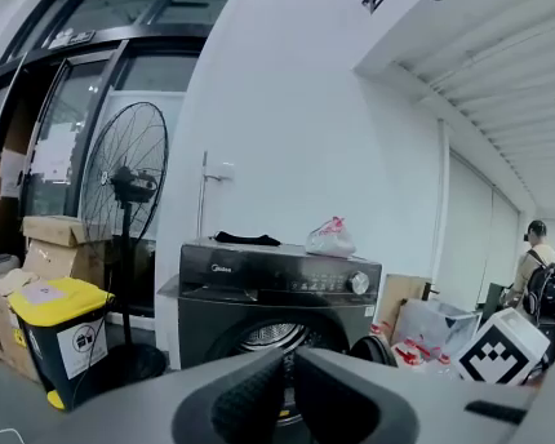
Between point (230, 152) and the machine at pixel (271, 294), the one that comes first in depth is the machine at pixel (271, 294).
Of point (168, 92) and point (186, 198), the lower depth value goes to point (186, 198).
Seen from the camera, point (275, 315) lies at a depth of 0.47 metres.
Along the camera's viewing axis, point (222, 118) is 1.21 metres out.
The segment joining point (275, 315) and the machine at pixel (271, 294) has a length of 0.06 metres.
